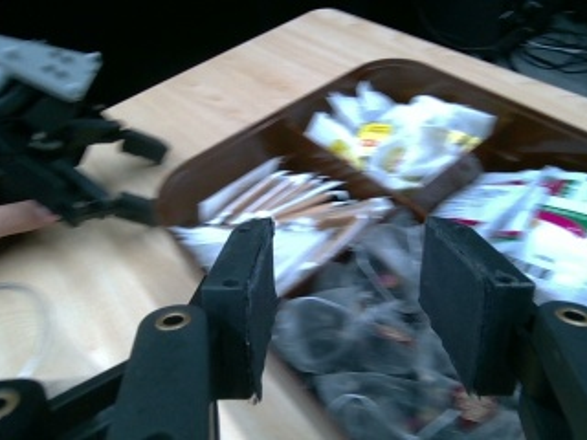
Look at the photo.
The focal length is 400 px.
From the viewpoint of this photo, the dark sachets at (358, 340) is 0.21 m away.
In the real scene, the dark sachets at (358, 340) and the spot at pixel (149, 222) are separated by 0.20 m, point to point.
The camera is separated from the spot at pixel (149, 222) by 0.32 m.
